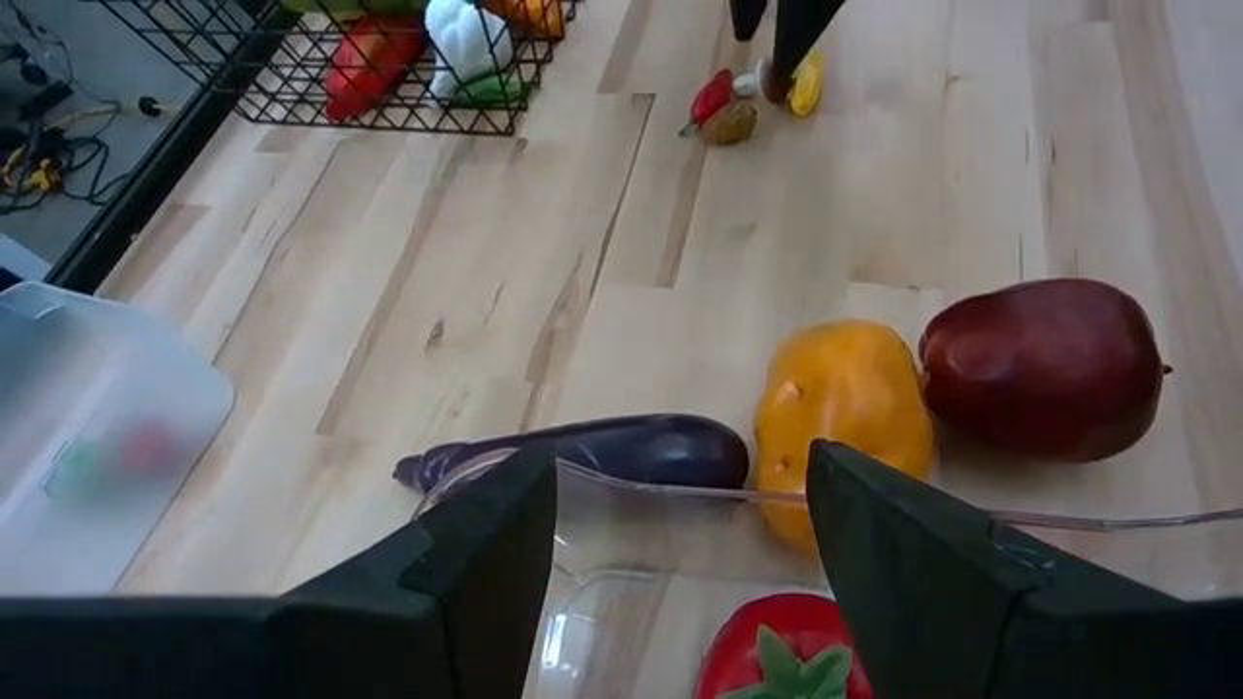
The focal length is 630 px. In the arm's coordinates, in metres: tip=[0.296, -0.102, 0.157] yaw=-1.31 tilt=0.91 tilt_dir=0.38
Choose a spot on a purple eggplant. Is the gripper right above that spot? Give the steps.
Purple eggplant: pixel (663, 449)
Where the gripper would land: (719, 621)
Gap right in the image ≈ -0.017 m
Gap up in the image ≈ 0.060 m
Image right, in the arm's axes = (cos(yaw), sin(yaw)) = (cos(-1.31), sin(-1.31)) = (0.258, -0.966)
Image up, in the arm's axes = (-sin(yaw), cos(yaw)) = (0.966, 0.258)
Move = gap right × image right + gap up × image up = -0.017 × (0.258, -0.966) + 0.060 × (0.966, 0.258) = (0.054, 0.032) m
Target = tip + move = (0.296, -0.102) + (0.054, 0.032) = (0.350, -0.070) m
Length of the move = √(0.054² + 0.032²) = 0.063 m
Lined up (within 0.02 m)? 0.063 ≥ 0.02, so no
